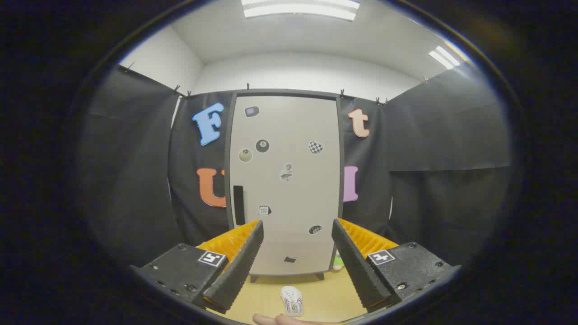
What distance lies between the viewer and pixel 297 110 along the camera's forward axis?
48.7 centimetres

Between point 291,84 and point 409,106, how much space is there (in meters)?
1.14

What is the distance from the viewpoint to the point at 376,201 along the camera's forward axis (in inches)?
41.22

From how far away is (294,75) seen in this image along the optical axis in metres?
1.32

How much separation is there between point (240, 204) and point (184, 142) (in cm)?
99.6

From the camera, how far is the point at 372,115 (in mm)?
1110

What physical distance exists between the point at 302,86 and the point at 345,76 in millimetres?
586

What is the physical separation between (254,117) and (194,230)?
1.24m

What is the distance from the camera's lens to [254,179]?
0.46 meters

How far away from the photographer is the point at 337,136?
493 mm

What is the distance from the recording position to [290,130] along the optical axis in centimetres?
48.1

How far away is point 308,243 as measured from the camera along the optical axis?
0.46 m

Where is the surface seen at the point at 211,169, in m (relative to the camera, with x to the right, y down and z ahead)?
(-0.642, 0.048, 1.009)

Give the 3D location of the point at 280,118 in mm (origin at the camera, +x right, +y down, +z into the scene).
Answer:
(-44, -181, 480)

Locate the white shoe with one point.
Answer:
(292, 300)

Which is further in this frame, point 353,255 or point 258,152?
point 258,152

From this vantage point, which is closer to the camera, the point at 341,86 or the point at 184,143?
the point at 184,143
